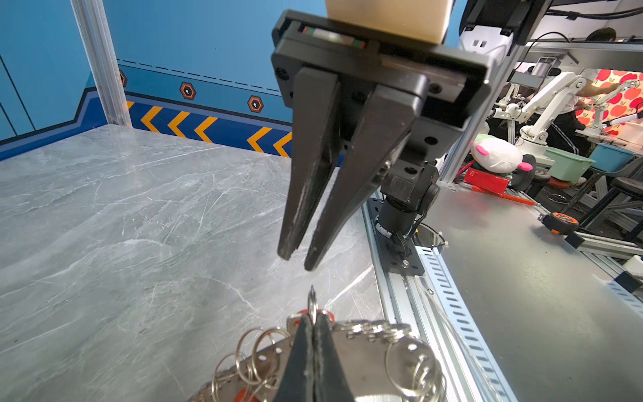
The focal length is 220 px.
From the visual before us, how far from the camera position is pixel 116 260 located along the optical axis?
0.982ft

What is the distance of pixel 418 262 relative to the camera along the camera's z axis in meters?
0.39

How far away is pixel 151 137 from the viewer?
603 mm

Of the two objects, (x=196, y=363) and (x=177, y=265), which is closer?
(x=196, y=363)

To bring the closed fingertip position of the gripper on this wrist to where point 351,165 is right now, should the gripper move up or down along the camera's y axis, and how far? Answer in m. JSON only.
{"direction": "up", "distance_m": 0.063}

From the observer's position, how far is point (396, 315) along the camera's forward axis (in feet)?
1.01

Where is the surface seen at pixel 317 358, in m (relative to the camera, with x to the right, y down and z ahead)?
(0.001, 0.046, 0.068)

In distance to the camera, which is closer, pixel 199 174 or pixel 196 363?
pixel 196 363

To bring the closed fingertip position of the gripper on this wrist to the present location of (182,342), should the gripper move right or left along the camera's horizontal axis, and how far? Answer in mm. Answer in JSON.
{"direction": "left", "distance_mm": 137}

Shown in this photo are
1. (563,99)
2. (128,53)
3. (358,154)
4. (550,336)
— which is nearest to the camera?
(358,154)

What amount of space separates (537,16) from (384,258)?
0.37 m

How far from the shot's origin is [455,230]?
0.50 m

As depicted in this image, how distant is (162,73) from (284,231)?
0.74 meters

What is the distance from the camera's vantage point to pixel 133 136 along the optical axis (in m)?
0.59

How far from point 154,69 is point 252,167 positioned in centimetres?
39.1

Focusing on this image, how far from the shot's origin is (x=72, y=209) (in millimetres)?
357

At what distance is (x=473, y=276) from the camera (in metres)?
0.39

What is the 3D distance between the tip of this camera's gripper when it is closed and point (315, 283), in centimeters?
24.0

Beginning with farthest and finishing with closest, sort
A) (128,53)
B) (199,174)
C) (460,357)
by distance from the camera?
(128,53)
(199,174)
(460,357)

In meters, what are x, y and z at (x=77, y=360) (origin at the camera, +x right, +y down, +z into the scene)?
(-0.220, 0.143, 0.211)

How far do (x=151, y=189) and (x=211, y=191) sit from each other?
0.11 metres

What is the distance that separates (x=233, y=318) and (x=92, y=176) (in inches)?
16.08

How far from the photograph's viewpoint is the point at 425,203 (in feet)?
1.15

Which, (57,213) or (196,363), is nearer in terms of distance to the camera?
(196,363)

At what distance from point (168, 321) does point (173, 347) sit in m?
0.03

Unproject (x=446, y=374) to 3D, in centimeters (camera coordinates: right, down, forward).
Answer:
(15.3, 19.0, 25.8)

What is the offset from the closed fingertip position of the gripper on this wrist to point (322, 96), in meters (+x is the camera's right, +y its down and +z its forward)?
(0.005, -0.091, 0.002)
